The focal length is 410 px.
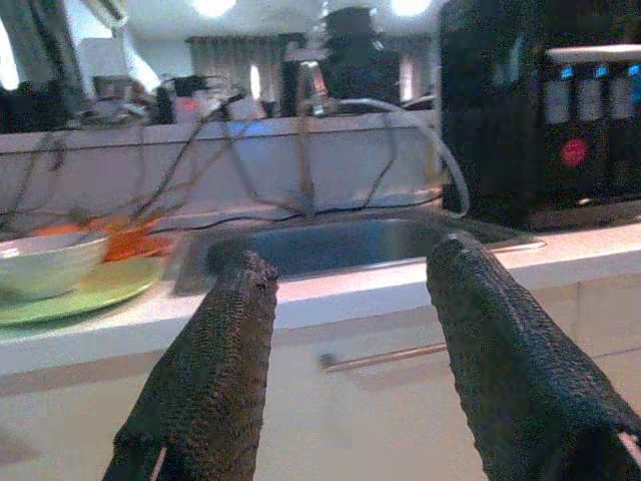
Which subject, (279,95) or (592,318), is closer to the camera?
(592,318)

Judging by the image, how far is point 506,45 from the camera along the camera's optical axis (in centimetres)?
67.3

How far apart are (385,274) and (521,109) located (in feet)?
1.267

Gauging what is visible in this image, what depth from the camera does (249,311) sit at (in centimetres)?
7.9

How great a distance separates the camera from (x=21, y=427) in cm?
42.9

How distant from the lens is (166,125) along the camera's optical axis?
877 millimetres

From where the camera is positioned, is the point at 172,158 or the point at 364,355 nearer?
the point at 364,355

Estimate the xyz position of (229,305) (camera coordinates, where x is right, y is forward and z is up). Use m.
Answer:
(-0.018, 0.078, -0.013)

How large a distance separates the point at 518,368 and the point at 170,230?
3.072ft

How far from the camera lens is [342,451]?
0.531 m

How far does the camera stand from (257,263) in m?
0.095

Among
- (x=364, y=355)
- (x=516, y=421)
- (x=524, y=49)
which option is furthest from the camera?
(x=524, y=49)

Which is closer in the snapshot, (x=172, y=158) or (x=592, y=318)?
(x=592, y=318)

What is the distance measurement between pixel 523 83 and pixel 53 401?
78.1 cm

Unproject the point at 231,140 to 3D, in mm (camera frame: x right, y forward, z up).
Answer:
(-202, 911, 218)

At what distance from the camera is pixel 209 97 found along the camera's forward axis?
3.003 ft

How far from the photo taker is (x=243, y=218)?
953 millimetres

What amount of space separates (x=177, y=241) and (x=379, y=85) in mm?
615

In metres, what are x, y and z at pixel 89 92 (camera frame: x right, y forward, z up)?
(-0.551, 0.961, 0.345)

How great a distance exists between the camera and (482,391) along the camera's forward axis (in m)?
0.073

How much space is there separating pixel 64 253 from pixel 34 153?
1.613ft

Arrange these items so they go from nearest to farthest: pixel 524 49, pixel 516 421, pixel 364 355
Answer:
1. pixel 516 421
2. pixel 364 355
3. pixel 524 49

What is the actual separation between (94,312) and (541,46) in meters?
0.748
